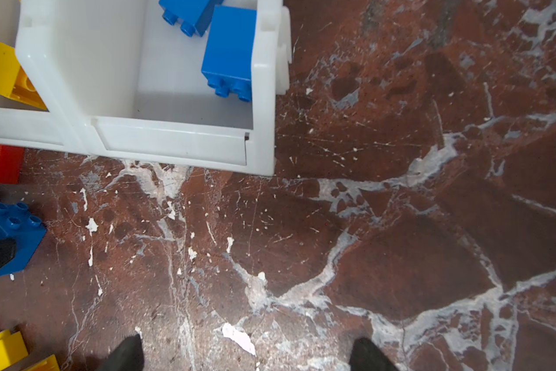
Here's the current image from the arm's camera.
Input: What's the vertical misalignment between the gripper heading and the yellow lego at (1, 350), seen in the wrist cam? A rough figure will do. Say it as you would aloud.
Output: Down five inches.
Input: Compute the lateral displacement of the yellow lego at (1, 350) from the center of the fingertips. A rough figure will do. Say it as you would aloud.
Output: Left seven inches.
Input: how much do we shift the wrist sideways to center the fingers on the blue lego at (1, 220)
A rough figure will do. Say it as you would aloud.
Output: Left seven inches.
